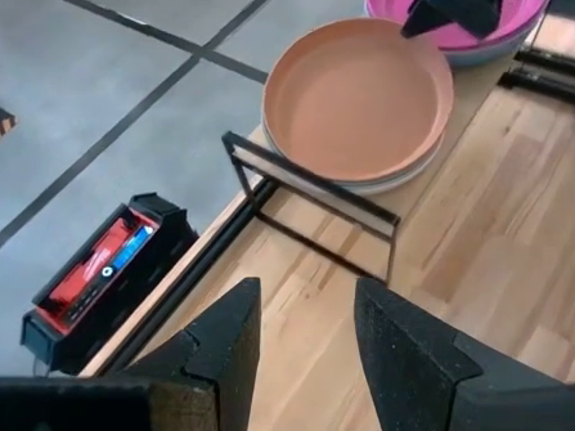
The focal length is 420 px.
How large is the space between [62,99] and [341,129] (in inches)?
84.32

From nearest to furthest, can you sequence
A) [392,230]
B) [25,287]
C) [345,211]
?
[392,230], [345,211], [25,287]

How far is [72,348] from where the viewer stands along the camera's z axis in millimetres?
1032

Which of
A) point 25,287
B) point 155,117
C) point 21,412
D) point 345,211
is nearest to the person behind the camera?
point 21,412

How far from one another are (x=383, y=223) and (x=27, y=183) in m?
1.933

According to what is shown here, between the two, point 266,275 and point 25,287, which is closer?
point 266,275

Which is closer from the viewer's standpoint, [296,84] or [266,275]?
[296,84]

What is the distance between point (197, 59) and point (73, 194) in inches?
36.50

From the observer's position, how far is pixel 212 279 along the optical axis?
1.797 ft

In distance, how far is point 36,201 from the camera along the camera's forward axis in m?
1.778

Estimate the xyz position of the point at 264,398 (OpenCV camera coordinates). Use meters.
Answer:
(-0.026, 0.206, 0.462)

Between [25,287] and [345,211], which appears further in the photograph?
[25,287]

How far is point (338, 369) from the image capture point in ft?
1.539

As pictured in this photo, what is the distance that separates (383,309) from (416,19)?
0.364 meters

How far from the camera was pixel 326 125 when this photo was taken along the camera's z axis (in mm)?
433

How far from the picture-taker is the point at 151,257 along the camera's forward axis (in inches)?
45.93

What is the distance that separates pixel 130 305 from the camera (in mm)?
1155

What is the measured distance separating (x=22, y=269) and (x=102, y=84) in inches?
41.28

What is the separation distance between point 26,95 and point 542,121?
240.0cm

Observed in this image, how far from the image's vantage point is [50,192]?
1.795 meters

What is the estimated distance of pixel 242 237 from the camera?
0.576m

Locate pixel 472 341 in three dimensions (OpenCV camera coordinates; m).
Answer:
(0.032, 0.022, 0.072)

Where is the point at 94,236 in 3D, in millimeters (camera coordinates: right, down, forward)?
(-522, 56, 1108)
